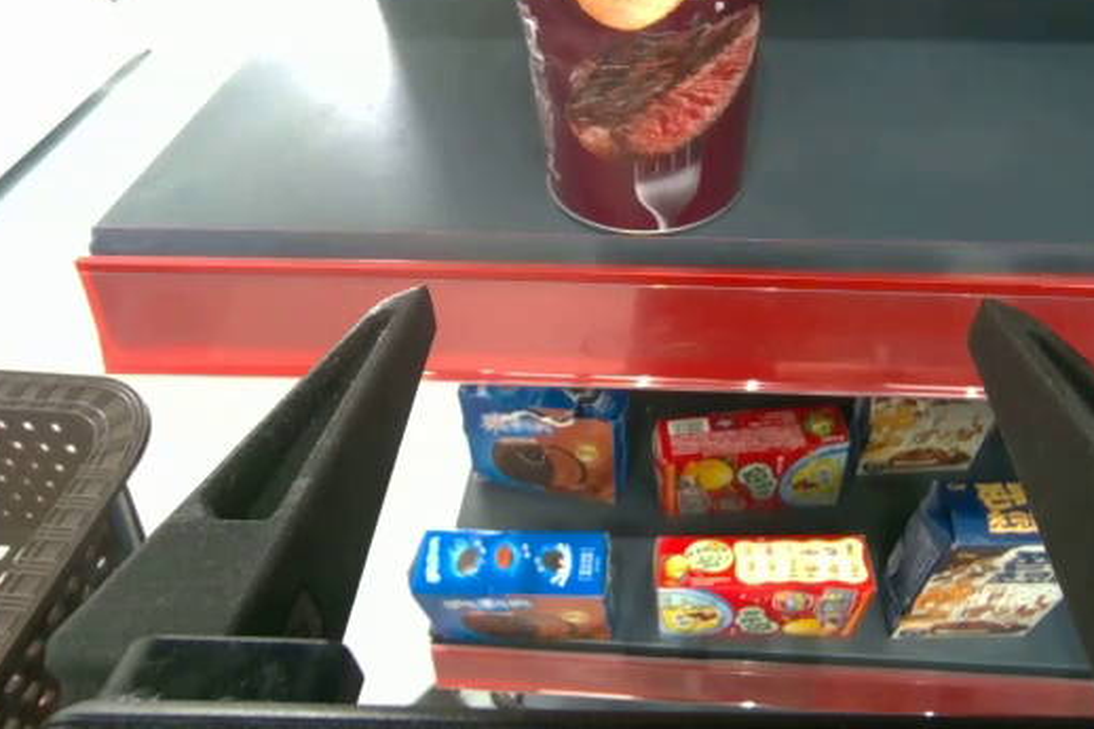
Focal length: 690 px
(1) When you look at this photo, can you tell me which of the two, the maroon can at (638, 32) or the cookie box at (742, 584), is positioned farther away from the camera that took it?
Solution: Farther: the cookie box
